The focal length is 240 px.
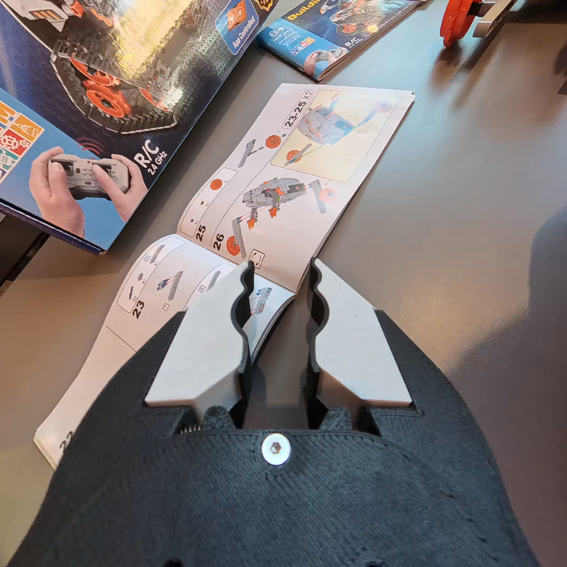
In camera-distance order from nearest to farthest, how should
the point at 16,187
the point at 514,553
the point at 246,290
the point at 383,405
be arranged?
the point at 514,553 < the point at 383,405 < the point at 246,290 < the point at 16,187

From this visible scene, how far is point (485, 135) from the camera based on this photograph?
6.19 inches

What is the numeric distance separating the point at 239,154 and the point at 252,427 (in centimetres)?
21.7

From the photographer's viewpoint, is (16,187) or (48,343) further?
(48,343)

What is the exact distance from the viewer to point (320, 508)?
42 millimetres

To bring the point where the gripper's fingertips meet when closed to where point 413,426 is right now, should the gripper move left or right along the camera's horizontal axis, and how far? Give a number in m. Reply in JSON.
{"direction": "right", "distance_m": 0.032}

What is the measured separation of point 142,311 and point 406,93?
0.260 meters

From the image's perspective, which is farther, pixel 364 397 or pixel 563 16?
pixel 563 16

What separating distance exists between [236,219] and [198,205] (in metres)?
0.043

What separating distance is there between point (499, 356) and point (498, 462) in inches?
1.80

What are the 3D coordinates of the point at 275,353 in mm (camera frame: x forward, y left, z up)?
(148, 5, -44)

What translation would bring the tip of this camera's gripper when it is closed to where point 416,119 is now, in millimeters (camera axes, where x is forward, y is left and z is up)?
(24, -99, 108)

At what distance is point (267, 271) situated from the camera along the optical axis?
16.7 centimetres

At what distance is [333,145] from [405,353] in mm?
174

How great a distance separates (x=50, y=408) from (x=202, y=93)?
291 millimetres

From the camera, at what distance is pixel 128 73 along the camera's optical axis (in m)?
0.180

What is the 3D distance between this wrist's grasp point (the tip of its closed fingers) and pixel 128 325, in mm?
120

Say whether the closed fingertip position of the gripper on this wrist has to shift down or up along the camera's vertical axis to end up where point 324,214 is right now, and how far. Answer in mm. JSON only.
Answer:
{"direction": "up", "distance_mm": 34}

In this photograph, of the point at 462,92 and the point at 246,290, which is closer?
the point at 246,290

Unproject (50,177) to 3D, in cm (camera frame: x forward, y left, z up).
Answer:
(16.4, 16.1, 7.4)

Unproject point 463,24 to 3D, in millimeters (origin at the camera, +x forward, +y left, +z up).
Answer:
(171, -129, 186)

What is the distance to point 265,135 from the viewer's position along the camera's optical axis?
216 mm

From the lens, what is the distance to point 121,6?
170 millimetres

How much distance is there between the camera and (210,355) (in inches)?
2.97

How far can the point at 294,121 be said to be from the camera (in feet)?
0.696

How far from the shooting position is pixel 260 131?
0.220 metres

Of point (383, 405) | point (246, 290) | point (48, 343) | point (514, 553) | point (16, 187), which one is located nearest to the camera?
point (514, 553)
